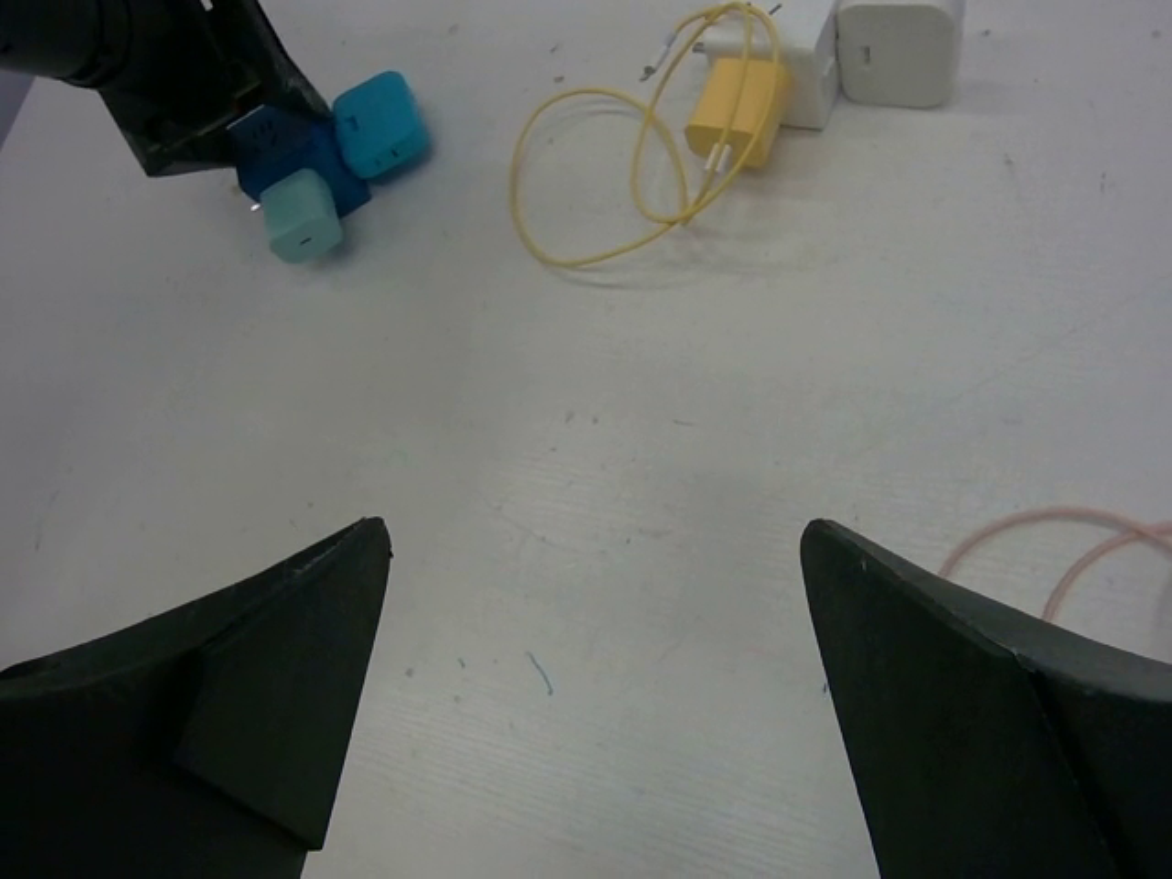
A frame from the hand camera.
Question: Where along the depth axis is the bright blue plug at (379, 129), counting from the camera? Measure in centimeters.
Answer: 45.3 centimetres.

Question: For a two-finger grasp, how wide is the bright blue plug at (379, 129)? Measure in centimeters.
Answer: 5.7 centimetres.

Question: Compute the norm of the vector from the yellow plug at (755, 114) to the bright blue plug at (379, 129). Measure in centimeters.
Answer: 24.1 centimetres.

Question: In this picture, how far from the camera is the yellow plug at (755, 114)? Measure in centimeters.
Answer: 35.1 centimetres.

